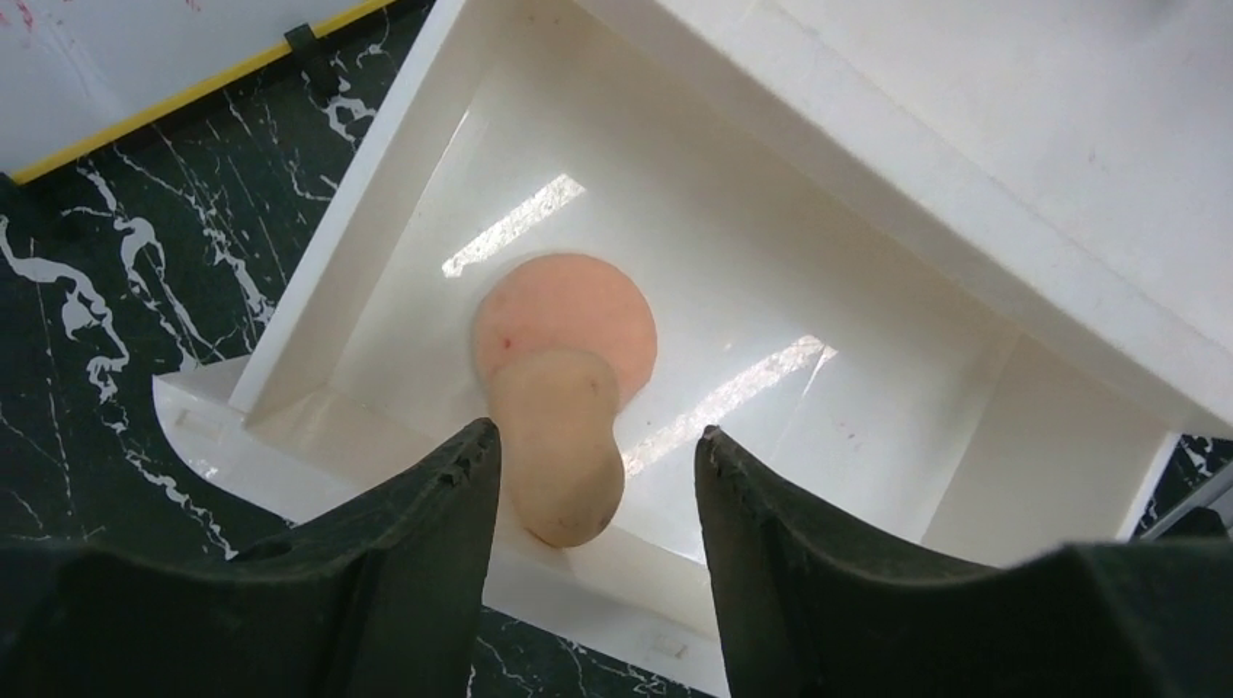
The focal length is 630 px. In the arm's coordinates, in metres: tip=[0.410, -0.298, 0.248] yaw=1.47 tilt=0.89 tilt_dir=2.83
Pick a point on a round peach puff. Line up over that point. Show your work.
Round peach puff: at (570, 309)
Going straight down, the gripper lands at: (577, 419)
Error right in the image ≈ 0.005 m
Error up in the image ≈ 0.032 m
Image right, in the arm's axes = (cos(yaw), sin(yaw)) = (cos(1.47), sin(1.47)) = (0.101, 0.995)
Image up, in the arm's axes = (-sin(yaw), cos(yaw)) = (-0.995, 0.101)
Move = error right · image right + error up · image up = 0.005 · (0.101, 0.995) + 0.032 · (-0.995, 0.101) = (-0.031, 0.008) m
Goal = tip + move = (0.410, -0.298) + (-0.031, 0.008) = (0.379, -0.290) m
Length of the move = √((-0.031)² + 0.008²) = 0.032 m
Lined up already (within 0.02 m)? 0.032 ≥ 0.02, so no
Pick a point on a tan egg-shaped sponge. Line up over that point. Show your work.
Tan egg-shaped sponge: at (560, 458)
Going straight down, the gripper lands at: (577, 419)
Error right in the image ≈ -0.005 m
Error up in the image ≈ -0.010 m
Image right, in the arm's axes = (cos(yaw), sin(yaw)) = (cos(1.47), sin(1.47)) = (0.101, 0.995)
Image up, in the arm's axes = (-sin(yaw), cos(yaw)) = (-0.995, 0.101)
Move = error right · image right + error up · image up = -0.005 · (0.101, 0.995) + (-0.010) · (-0.995, 0.101) = (0.009, -0.006) m
Goal = tip + move = (0.410, -0.298) + (0.009, -0.006) = (0.419, -0.304) m
Length of the move = √(0.009² + (-0.006)²) = 0.011 m
Lined up already (within 0.02 m)? 0.011 < 0.02, so yes
